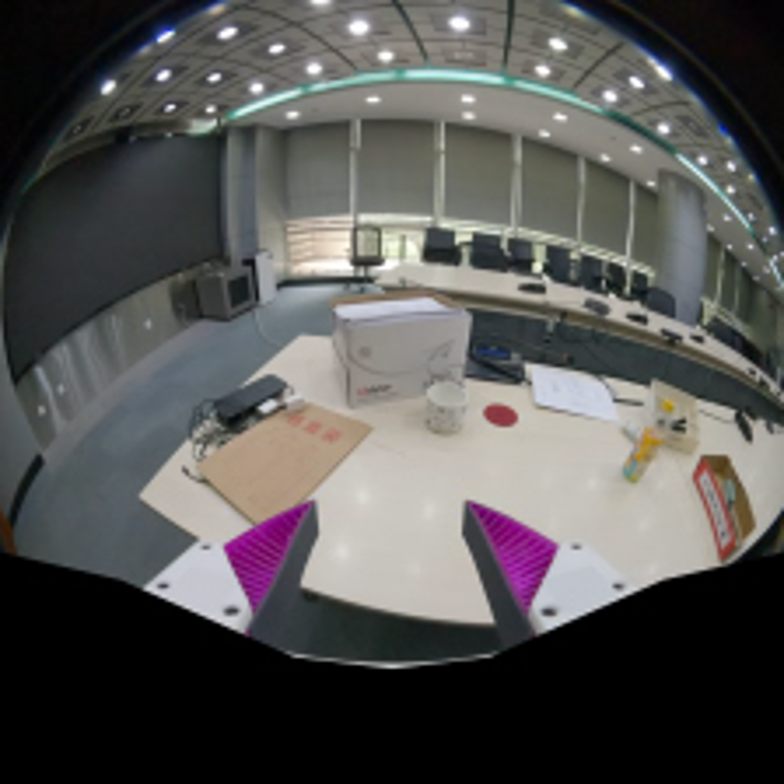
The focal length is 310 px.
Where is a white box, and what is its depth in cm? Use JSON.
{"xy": [400, 344], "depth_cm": 69.2}
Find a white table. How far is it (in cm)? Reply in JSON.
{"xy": [404, 502], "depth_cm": 51.9}
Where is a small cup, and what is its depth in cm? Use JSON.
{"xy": [446, 407], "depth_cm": 63.4}
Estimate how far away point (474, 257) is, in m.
4.34
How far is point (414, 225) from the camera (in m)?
4.66
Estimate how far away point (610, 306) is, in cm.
193.9
